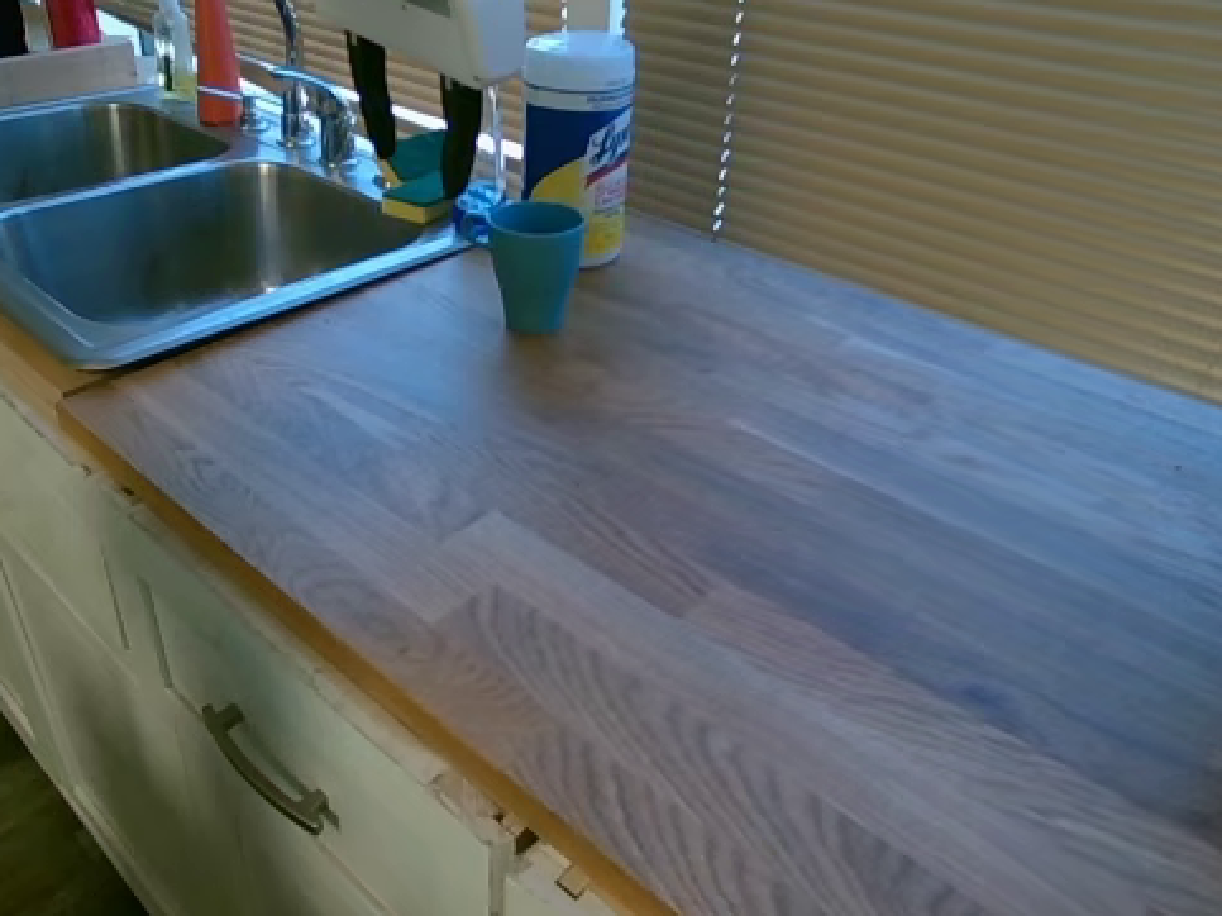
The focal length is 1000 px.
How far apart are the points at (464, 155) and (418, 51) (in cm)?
7.6
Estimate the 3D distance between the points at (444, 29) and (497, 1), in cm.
4.3
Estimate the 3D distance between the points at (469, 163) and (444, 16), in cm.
11.1
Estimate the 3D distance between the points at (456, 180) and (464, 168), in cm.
1.0
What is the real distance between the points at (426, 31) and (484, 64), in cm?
5.6
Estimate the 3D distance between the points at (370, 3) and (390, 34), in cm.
2.6
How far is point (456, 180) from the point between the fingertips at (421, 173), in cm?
5.2
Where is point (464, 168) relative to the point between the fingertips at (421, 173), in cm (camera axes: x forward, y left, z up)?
-4.5, -3.3, -0.7
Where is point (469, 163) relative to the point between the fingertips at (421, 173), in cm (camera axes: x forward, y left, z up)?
-4.4, -3.7, -0.3
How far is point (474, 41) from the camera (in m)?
0.591
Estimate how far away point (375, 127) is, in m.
0.742
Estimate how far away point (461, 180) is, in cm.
70.2
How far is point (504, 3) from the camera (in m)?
0.591
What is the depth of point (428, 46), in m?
0.633
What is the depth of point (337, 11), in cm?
69.8
